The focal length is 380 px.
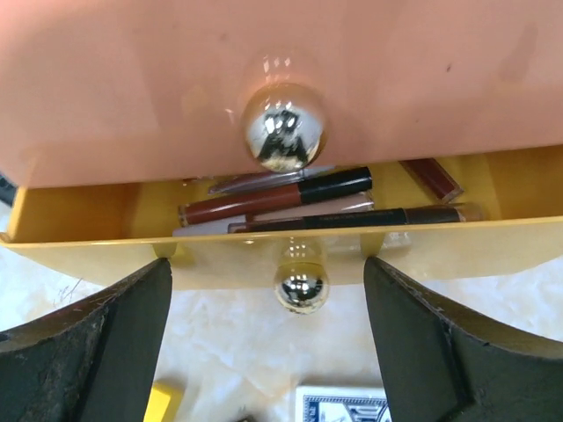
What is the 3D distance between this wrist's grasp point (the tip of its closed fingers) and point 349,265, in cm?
3.5

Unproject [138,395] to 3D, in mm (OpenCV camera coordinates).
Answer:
(-42, 54, 110)

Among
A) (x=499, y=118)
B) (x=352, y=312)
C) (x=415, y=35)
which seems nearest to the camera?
(x=415, y=35)

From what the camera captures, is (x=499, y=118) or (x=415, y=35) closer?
(x=415, y=35)

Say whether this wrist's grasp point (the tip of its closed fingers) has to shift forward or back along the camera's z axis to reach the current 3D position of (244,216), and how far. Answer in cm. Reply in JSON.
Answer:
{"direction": "forward", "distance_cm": 2.5}

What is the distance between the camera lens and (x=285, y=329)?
282mm

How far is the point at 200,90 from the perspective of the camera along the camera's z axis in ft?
0.33

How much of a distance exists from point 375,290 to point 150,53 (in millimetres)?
103

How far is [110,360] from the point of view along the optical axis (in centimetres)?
9.1

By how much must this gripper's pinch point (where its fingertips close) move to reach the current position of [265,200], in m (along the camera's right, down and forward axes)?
(-0.002, -0.026, 0.023)

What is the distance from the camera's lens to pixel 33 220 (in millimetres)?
146

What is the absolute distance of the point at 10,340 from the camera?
71 millimetres

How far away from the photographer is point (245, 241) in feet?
0.43

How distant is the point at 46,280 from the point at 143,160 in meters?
0.26

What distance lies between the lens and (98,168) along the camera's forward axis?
0.412 feet

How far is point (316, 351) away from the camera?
274 mm

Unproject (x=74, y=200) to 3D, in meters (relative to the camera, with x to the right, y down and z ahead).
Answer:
(-0.093, -0.004, 0.168)

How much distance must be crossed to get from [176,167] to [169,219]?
0.09 meters

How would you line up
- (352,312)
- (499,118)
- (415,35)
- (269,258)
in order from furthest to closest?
(352,312), (269,258), (499,118), (415,35)

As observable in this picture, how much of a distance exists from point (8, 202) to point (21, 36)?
12.58 inches

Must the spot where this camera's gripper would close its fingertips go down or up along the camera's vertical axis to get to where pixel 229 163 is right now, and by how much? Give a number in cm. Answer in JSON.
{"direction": "up", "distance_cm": 3.7}

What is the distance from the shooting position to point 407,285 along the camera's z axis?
4.39 inches

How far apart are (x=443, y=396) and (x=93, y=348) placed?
77 mm

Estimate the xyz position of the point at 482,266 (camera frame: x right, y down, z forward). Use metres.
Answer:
(0.088, 0.024, 0.166)

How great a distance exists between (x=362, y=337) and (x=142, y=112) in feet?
0.75

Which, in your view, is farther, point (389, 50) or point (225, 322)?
point (225, 322)
